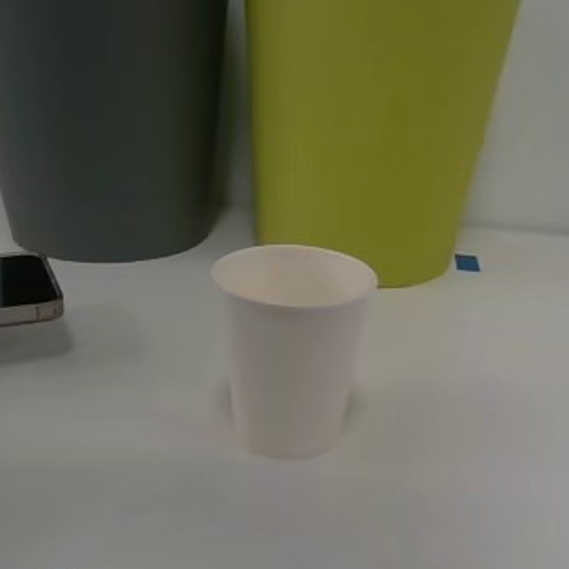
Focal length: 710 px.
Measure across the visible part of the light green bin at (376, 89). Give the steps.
Physical span ≈ 16.7 cm
Edge pixels: (251, 91), (489, 115)
Span in pixels = √((489 − 251)² + (115 − 91)²) = 239 px
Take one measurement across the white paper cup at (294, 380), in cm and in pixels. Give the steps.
Physical span ≈ 10.1 cm
Edge pixels: (294, 245), (294, 459)
Span in pixels = 459 − 245 = 214 px
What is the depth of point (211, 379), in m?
0.392
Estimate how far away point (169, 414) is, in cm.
36.0
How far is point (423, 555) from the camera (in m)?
0.284
